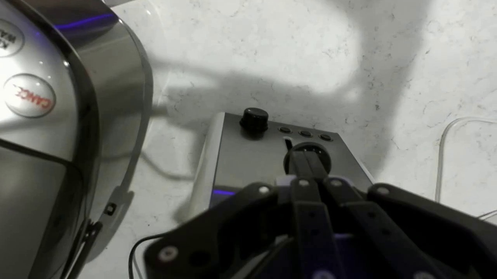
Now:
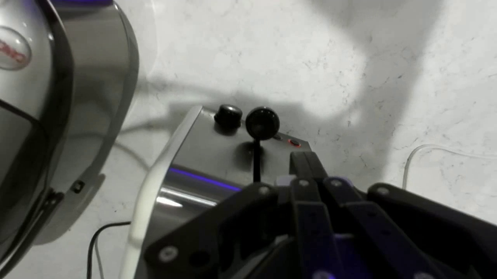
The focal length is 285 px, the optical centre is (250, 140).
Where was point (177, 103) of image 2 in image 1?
[196, 111]
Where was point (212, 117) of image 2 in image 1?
[238, 123]
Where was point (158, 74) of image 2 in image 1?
[173, 85]
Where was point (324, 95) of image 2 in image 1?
[347, 82]
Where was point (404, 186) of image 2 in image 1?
[440, 164]
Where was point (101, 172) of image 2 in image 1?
[130, 189]
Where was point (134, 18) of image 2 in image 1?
[141, 31]
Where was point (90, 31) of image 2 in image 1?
[106, 56]
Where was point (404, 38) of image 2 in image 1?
[428, 10]
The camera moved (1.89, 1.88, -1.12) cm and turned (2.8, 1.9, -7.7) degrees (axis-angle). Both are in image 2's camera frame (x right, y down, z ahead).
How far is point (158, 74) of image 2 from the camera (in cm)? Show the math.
Same point in image 1: (173, 85)
Lens distortion: small
Without the rotation = (173, 85) rotated by (-2.8, -1.9, 7.7) degrees = (171, 88)
Shift in y = 88 − 74 = 14 px
Pixels from centre = 88 − 140 = -52 px
Depth = (focal length × move down − pixels from centre × move ahead) / shift = (285 × 1.88 − (-52) × (-1.12)) / 14 = (535.8 − 58.24) / 14 = 477.56 / 14 = 34.1 cm
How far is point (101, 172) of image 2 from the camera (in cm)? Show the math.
Same point in image 1: (130, 189)
Lens distortion: small
Without the rotation = (130, 189) rotated by (-2.8, -1.9, 7.7) degrees = (111, 187)
Shift in y = 187 − 172 = 15 px
Pixels from centre = 187 − 140 = 47 px
Depth = (focal length × move down − pixels from centre × move ahead) / shift = (285 × 1.88 − 47 × (-1.12)) / 15 = (535.8 − (-52.64)) / 15 = 588.44 / 15 = 39.2 cm
